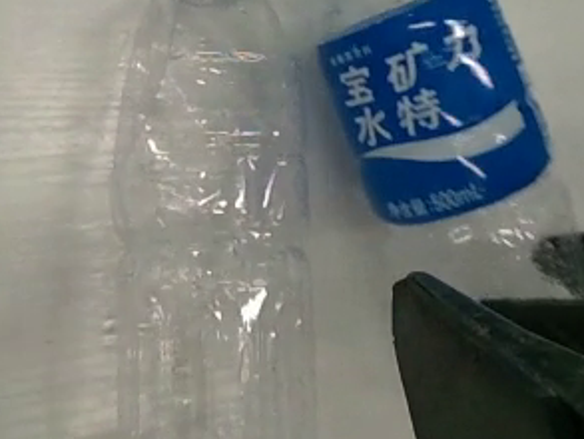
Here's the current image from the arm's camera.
### Based on the image, is the blue label more than 11 centimeters across? Write 1 for yes and 0 for no.
0

### Going from the blue label seen at <437, 112> to the blue-labelled bottle seen at <421, 60>, what are the camera-frame left/right, up/down and forward/back distances?
0.5 centimeters to the left, then 1.6 centimeters up, then 0.1 centimeters back

